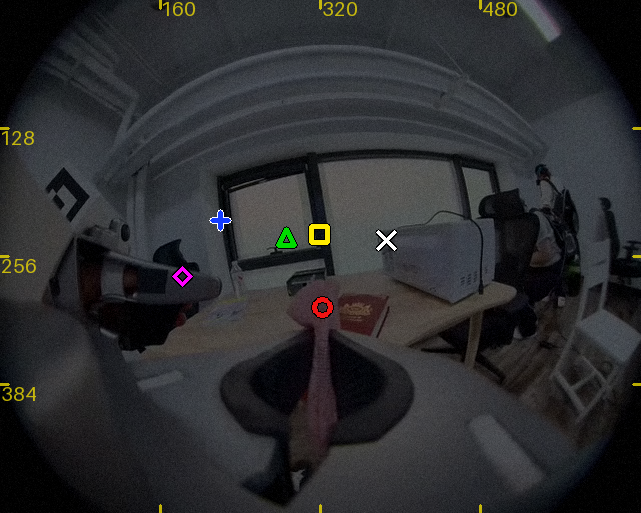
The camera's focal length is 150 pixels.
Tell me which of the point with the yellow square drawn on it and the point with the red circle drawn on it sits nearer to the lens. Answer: the point with the red circle drawn on it
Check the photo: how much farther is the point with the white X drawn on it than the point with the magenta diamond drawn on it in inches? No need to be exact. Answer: 24 inches
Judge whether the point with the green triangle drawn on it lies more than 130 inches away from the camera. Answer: no
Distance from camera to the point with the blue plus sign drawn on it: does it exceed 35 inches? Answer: yes
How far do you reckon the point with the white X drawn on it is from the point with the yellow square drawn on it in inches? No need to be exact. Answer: 26 inches
